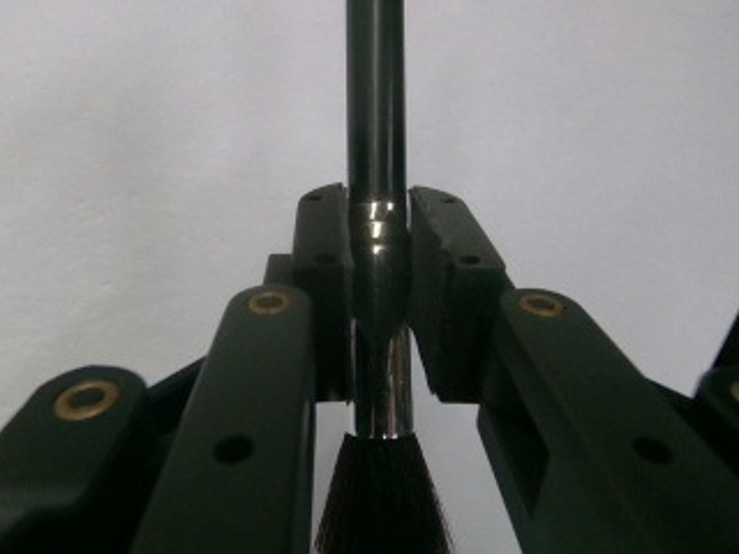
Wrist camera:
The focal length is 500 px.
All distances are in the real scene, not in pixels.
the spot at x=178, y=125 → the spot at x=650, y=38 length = 21 cm
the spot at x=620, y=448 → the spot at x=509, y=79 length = 19 cm
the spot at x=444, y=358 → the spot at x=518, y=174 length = 13 cm
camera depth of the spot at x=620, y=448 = 5 cm
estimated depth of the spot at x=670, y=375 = 19 cm
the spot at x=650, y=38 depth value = 23 cm
